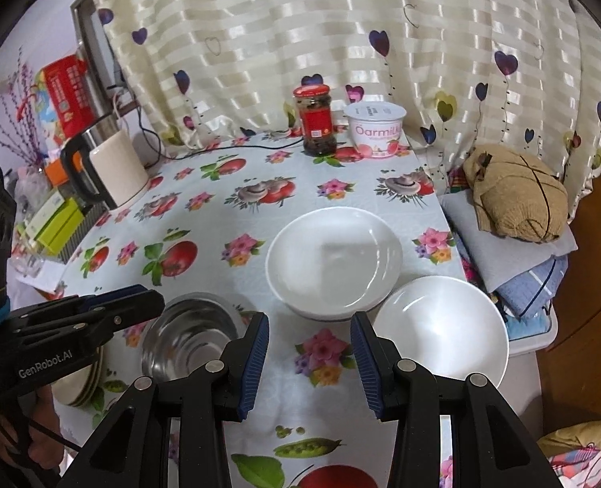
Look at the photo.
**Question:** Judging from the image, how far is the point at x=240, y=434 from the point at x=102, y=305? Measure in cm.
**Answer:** About 16.0 cm

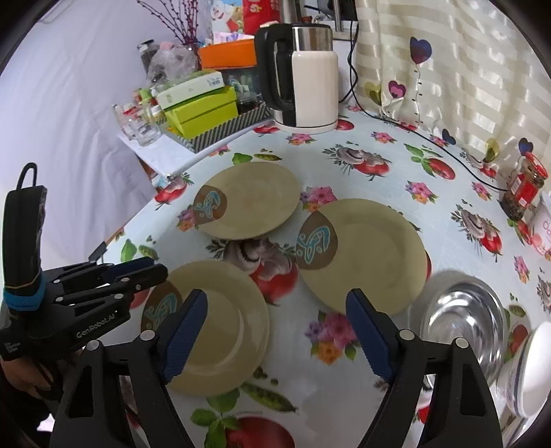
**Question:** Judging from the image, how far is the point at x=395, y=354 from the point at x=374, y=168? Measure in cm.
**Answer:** About 31.8 cm

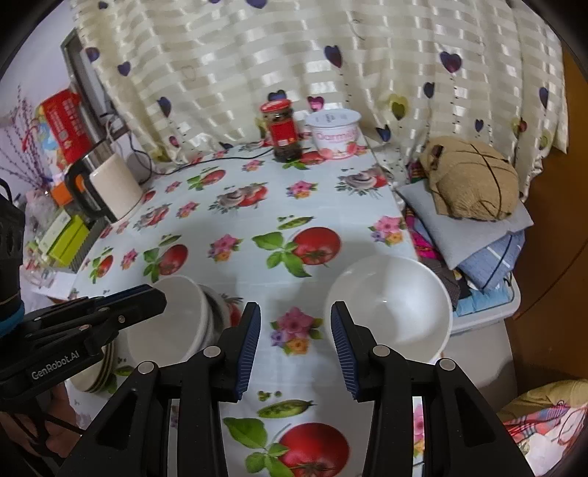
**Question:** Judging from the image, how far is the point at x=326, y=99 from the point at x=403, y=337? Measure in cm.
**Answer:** About 55.8 cm

